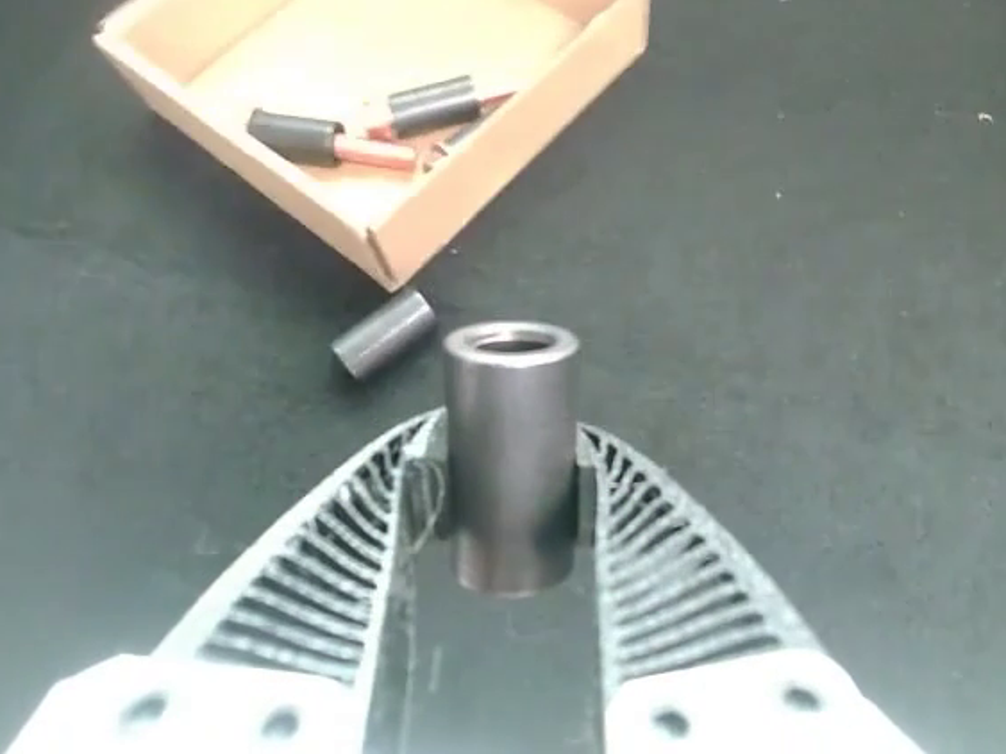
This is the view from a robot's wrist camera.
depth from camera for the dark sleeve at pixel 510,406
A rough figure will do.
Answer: Approximately 11cm.
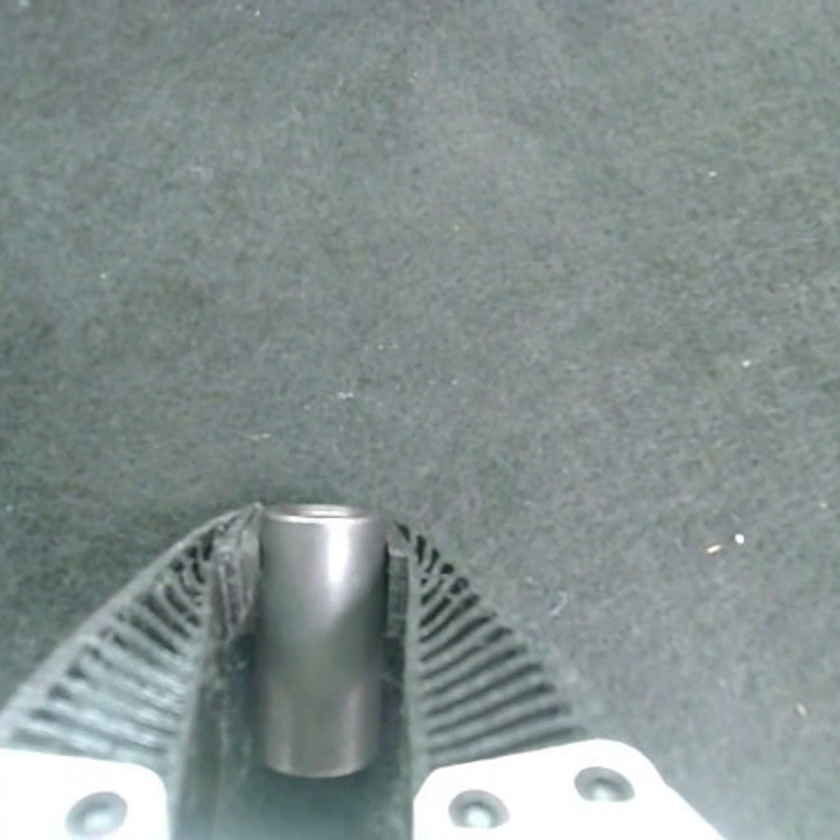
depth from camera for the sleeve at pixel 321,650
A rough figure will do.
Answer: Approximately 11cm.
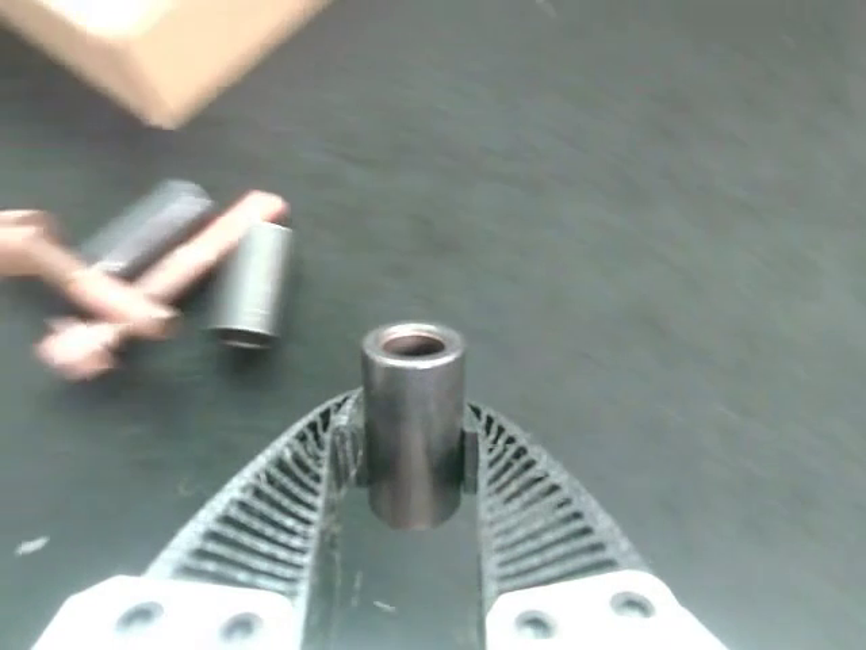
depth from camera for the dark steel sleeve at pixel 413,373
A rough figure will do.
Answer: Approximately 10cm.
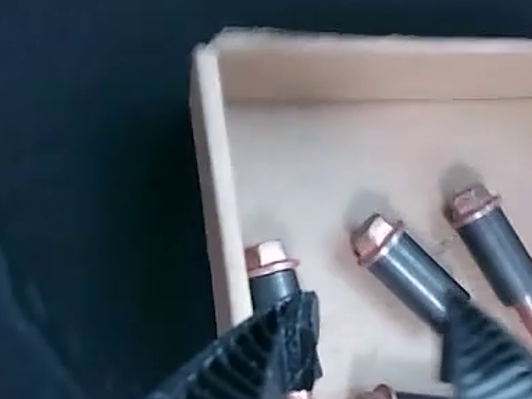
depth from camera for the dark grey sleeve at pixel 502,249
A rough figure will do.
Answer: Approximately 24cm.
